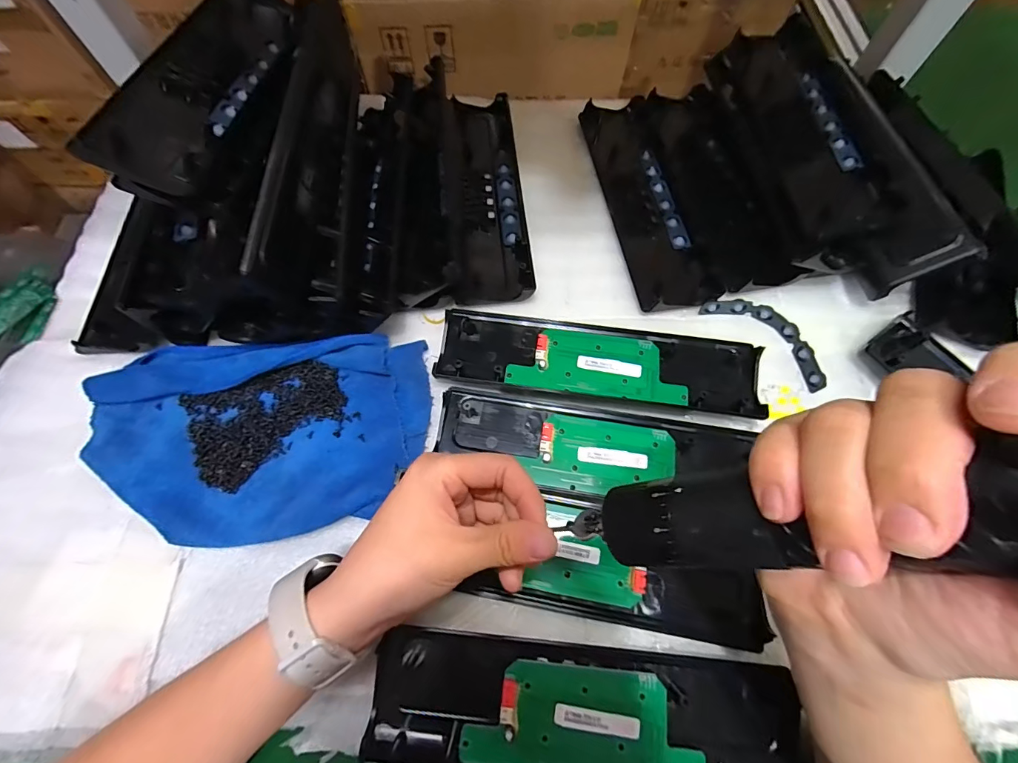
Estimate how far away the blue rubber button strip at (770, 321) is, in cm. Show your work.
Edges: (707, 302), (825, 387)
Real span ≈ 11.8 cm
Apparent span = sqrt((825 - 707)^2 + (387 - 302)^2) = 145 px
Focal length ≈ 430 px
Depth = focal length * real span / apparent span = 430 * 11.8 / 145 = 35.0 cm
